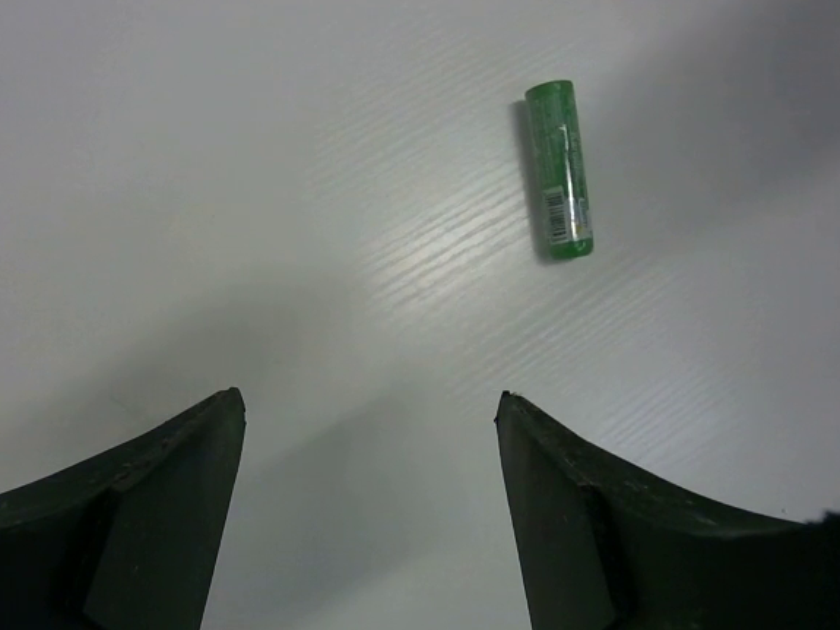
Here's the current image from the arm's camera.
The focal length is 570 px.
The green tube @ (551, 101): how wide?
1.8cm
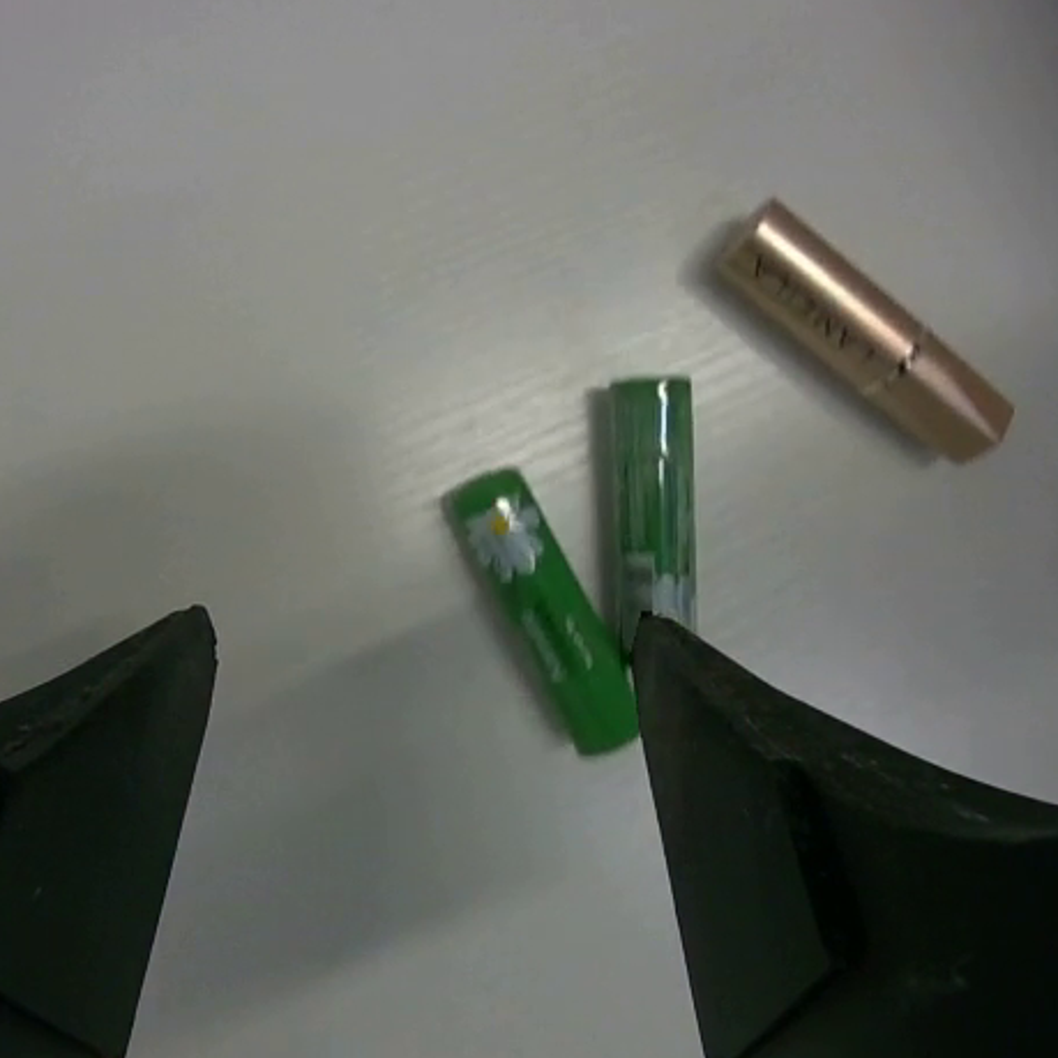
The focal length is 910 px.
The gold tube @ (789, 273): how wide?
2.0cm
